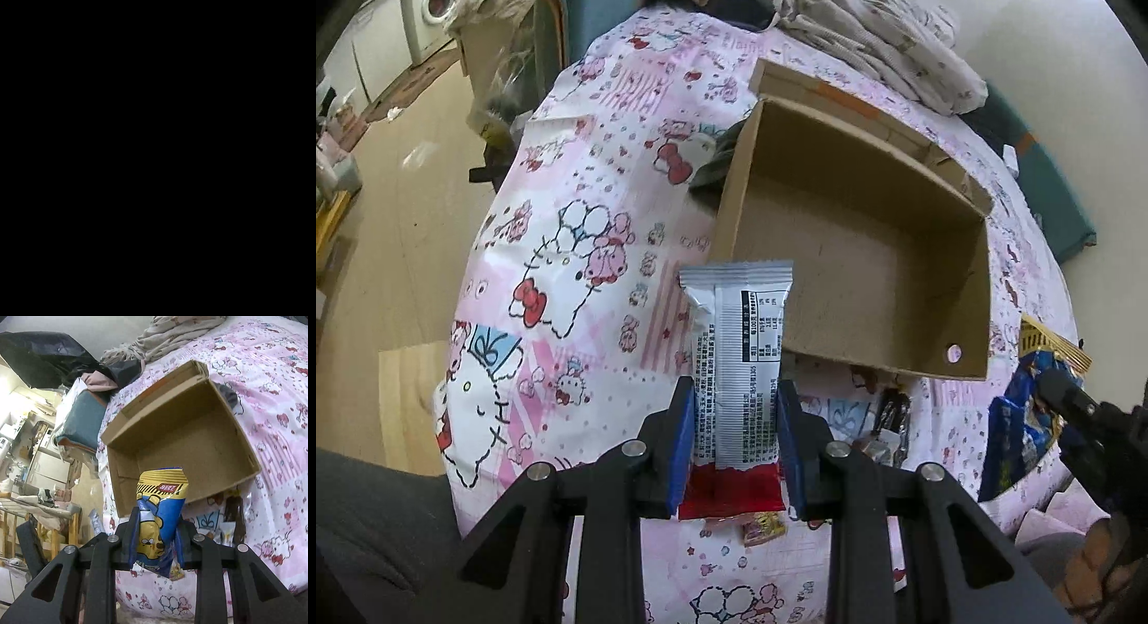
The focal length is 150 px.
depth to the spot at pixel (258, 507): 20.7 cm
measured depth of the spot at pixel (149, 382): 65.8 cm
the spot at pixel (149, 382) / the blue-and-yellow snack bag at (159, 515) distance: 74.3 cm
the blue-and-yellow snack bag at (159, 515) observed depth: 9.4 cm
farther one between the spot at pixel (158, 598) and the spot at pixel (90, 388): the spot at pixel (90, 388)
